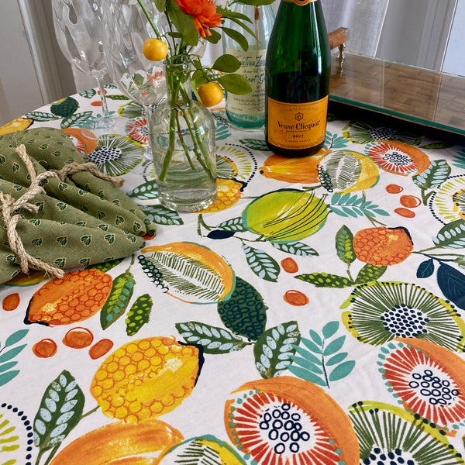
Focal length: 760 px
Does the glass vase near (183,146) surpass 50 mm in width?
Yes
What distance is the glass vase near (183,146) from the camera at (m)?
0.850 m
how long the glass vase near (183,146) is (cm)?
16.5 cm
